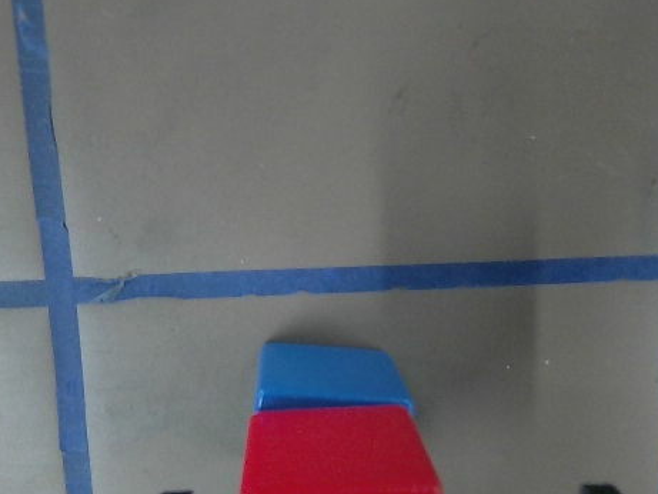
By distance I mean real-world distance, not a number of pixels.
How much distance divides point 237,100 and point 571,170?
123mm

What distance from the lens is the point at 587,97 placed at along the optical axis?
238mm

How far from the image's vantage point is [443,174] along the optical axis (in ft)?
0.785

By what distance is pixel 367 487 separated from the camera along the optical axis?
15.9cm

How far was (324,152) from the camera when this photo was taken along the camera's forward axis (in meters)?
0.235

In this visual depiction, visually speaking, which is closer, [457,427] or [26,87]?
[26,87]

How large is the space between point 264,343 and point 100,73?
0.110 meters

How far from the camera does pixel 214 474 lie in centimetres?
25.4

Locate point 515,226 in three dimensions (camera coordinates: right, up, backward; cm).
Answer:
(6.9, 0.8, -24.4)

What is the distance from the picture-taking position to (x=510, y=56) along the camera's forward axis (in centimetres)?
23.3

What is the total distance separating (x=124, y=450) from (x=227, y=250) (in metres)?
0.087

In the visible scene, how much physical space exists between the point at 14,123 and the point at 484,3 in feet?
0.546

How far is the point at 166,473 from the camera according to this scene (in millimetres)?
253

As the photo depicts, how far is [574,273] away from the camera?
24.8 cm

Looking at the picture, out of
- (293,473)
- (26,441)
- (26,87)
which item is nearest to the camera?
(293,473)

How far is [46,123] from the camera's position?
22.8cm

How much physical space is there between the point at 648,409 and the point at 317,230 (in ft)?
0.496

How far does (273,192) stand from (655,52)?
0.146 metres

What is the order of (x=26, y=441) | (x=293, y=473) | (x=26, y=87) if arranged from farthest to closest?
(x=26, y=441) → (x=26, y=87) → (x=293, y=473)

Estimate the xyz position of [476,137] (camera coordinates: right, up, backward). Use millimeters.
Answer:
(53, 39, -238)

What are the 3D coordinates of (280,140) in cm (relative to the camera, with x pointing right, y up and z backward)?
(-1.7, 3.7, -23.4)

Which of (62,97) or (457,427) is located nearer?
(62,97)
